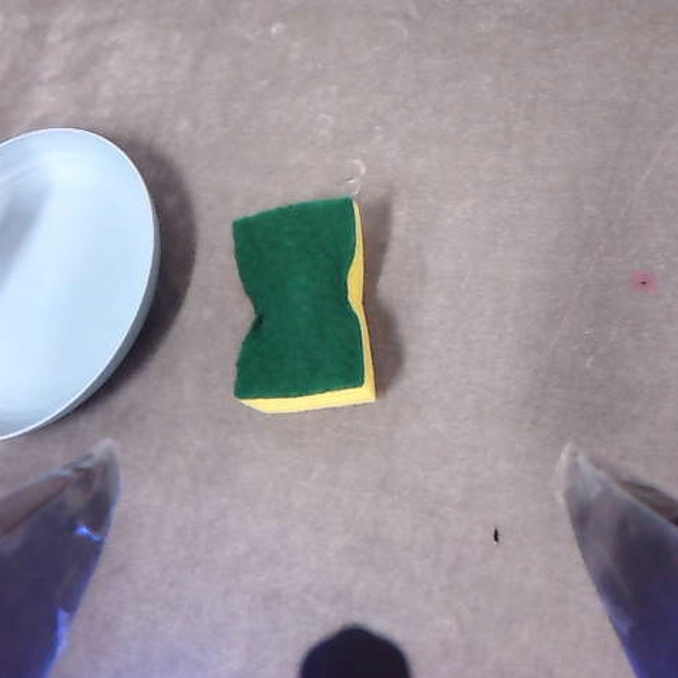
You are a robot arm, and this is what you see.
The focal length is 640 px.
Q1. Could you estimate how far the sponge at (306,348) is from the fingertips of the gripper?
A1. The sponge at (306,348) sits 6.8in from the gripper's fingertips.

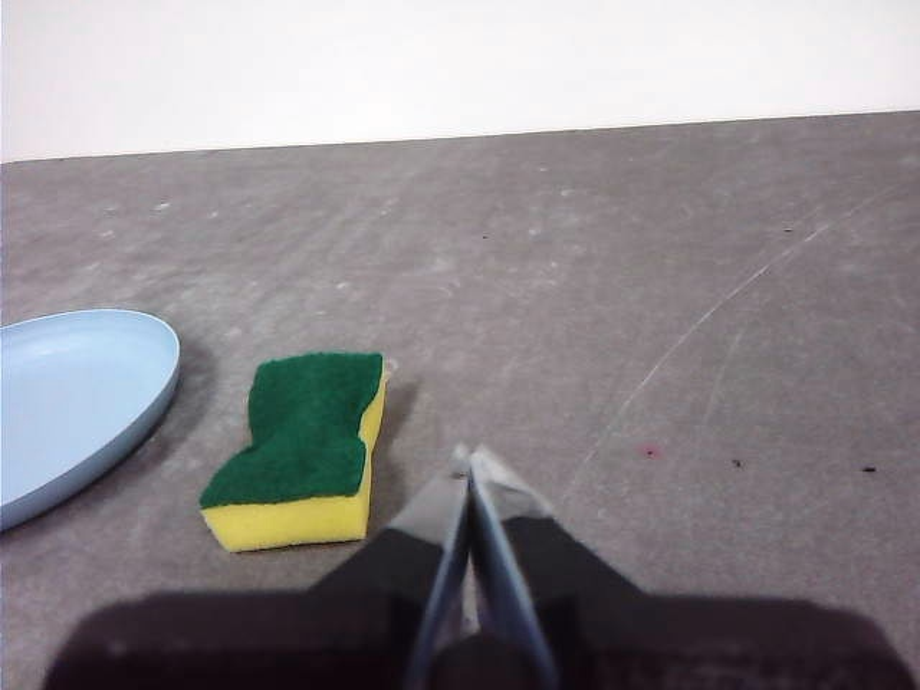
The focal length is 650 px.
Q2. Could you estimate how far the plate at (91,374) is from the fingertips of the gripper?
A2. The plate at (91,374) sits 14.5in from the gripper's fingertips.

